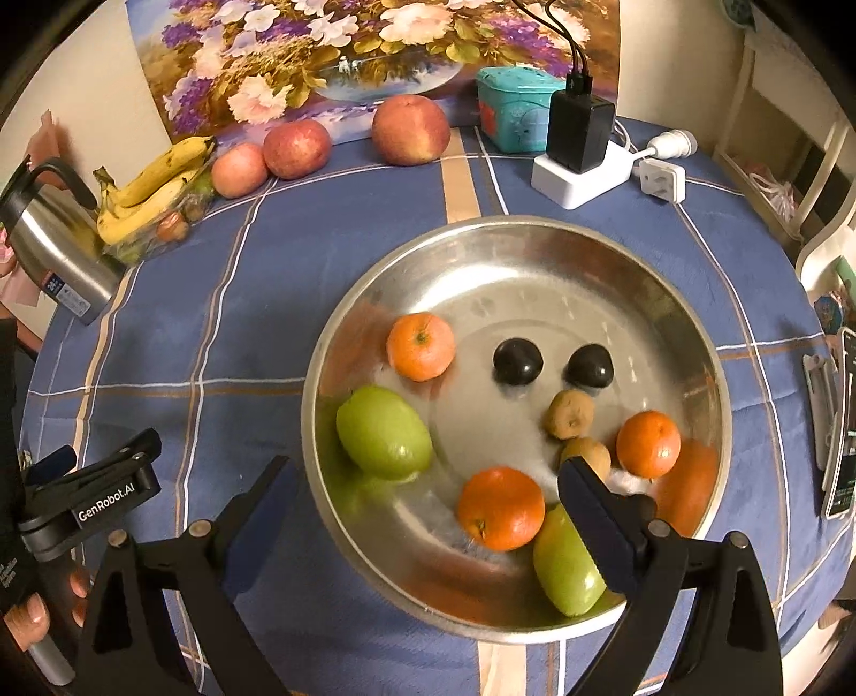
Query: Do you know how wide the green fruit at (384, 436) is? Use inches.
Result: About 1.9 in, judging by the image.
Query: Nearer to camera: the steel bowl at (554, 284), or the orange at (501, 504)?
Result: It looks like the orange is nearer.
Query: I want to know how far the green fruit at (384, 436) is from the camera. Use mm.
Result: That's 144 mm.
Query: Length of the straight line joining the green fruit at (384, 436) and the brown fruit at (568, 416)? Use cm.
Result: Straight line: 8.8 cm.
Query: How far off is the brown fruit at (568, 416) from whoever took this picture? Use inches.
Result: Its depth is about 5.8 in.
